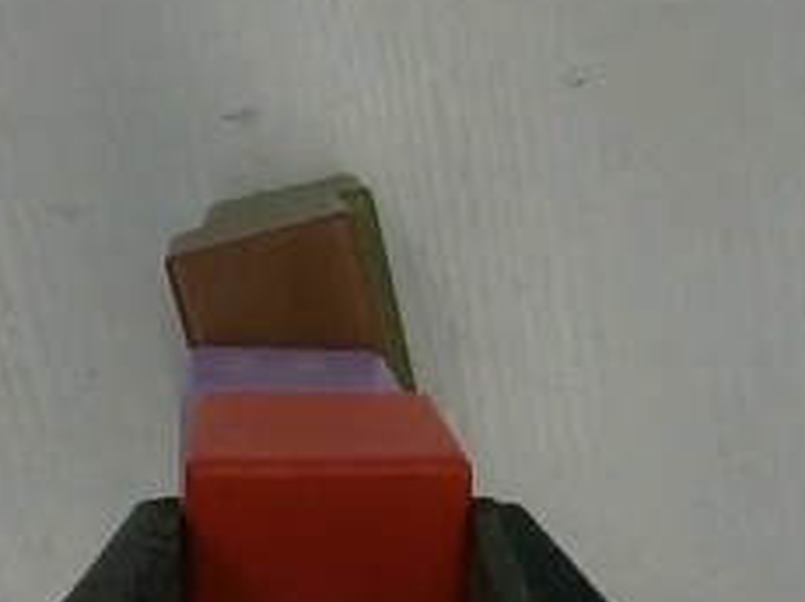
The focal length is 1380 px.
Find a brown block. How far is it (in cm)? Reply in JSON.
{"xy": [274, 274], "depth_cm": 20.3}
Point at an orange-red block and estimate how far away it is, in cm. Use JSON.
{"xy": [330, 502], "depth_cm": 14.0}
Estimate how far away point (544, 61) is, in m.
0.265
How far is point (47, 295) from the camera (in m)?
0.264
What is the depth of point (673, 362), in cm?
27.9
